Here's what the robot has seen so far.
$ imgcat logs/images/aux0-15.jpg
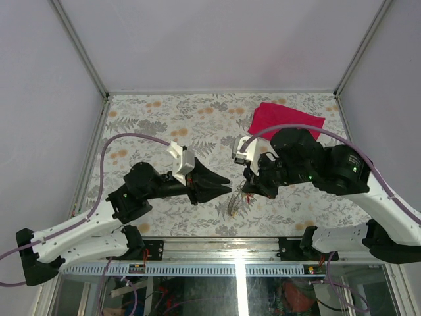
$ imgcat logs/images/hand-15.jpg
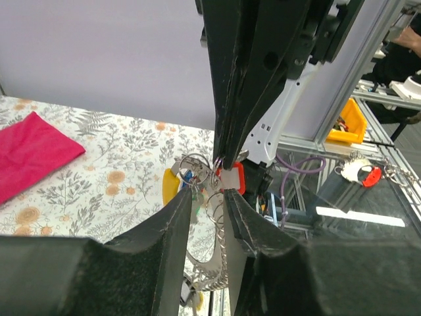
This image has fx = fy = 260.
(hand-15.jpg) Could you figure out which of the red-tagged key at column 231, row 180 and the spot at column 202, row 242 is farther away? The spot at column 202, row 242.
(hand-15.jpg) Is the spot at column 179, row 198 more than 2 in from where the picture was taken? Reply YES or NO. YES.
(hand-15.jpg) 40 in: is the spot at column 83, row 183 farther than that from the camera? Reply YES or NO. NO.
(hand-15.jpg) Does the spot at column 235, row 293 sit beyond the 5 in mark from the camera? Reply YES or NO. NO.
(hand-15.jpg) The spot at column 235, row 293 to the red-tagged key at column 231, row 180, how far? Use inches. 4.2 in.
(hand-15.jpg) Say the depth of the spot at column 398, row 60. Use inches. 53.4 in.
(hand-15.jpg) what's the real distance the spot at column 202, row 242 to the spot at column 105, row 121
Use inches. 18.4 in.
